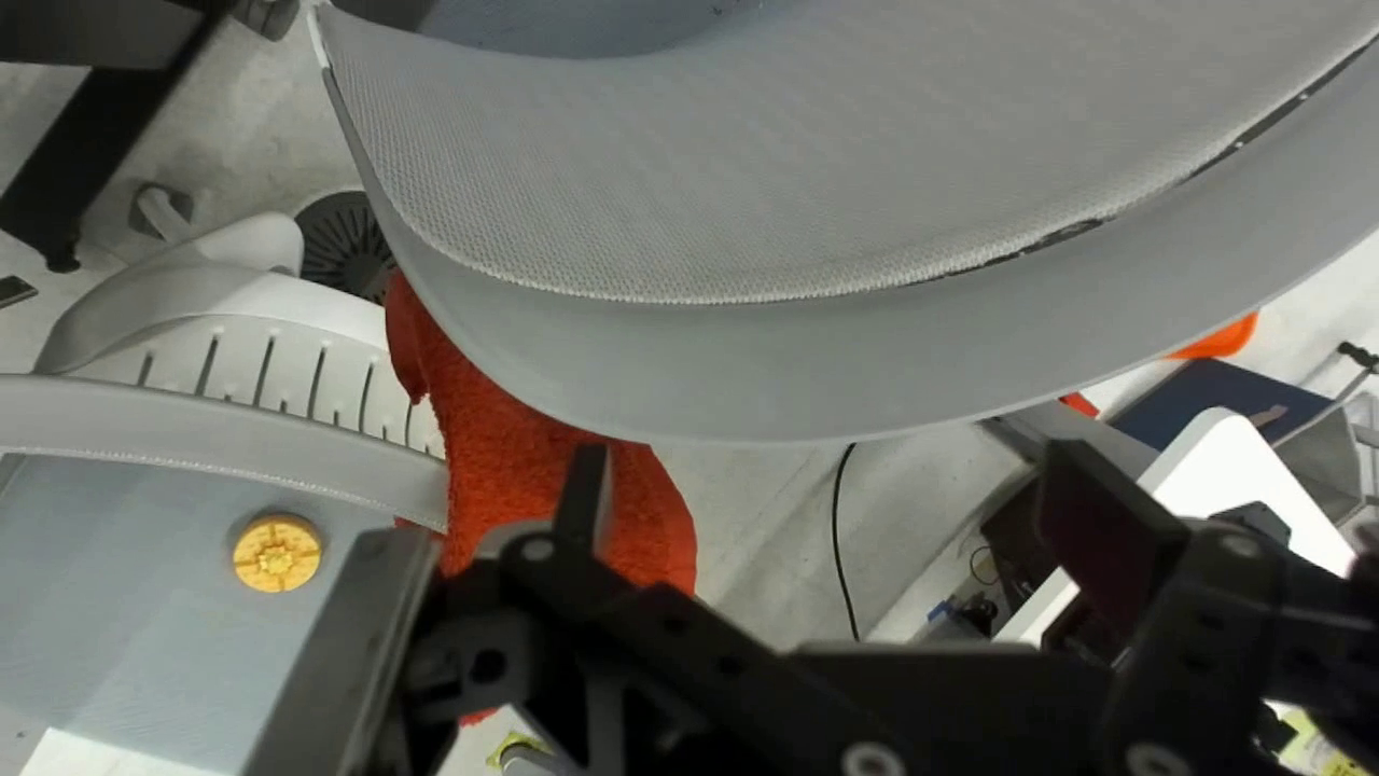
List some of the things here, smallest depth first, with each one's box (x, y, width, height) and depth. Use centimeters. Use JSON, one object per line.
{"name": "gray mesh office chair", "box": [314, 0, 1065, 442], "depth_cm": 26.8}
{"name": "yellow round object", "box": [233, 514, 88, 79], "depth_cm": 72.2}
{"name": "white table", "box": [994, 408, 361, 238], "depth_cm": 77.5}
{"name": "black round fan", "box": [295, 191, 101, 113], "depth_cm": 109.4}

